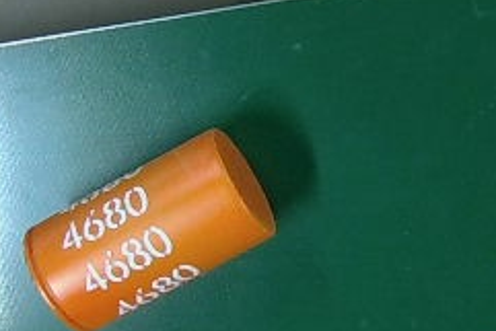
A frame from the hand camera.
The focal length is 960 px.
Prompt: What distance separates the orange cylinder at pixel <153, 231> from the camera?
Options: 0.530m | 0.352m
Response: 0.352m

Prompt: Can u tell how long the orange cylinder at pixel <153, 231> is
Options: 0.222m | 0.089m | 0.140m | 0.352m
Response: 0.089m

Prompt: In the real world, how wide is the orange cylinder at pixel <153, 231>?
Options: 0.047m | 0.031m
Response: 0.047m

